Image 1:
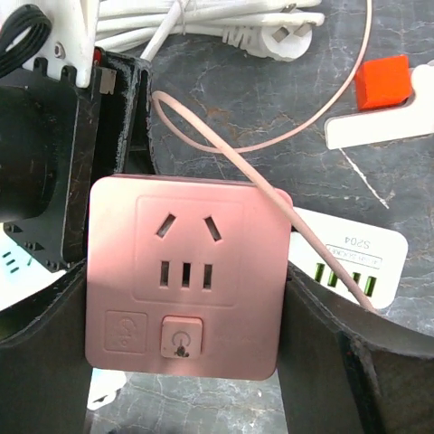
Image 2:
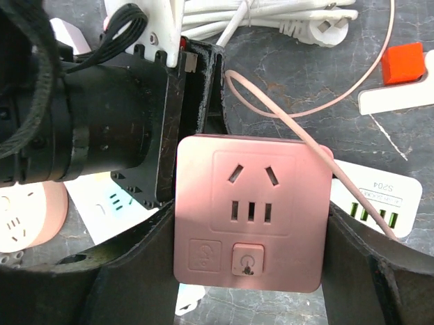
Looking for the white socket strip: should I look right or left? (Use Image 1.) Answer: right
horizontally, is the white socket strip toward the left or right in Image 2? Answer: right
